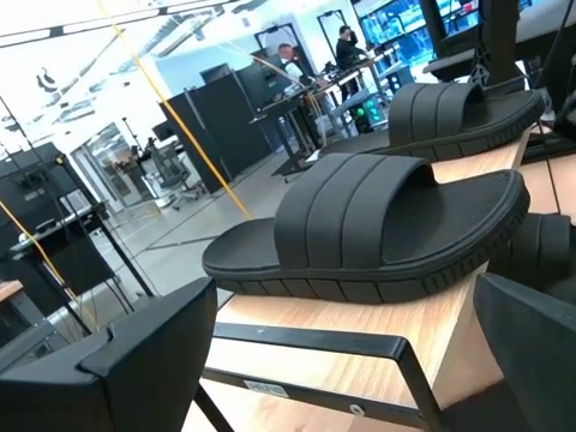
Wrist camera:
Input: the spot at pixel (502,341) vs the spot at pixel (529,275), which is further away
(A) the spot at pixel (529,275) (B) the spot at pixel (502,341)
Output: (A)
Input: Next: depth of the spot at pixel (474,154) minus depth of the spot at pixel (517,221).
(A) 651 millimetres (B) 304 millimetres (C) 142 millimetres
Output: (C)
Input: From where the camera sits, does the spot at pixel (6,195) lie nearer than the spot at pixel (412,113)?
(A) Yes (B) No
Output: (B)
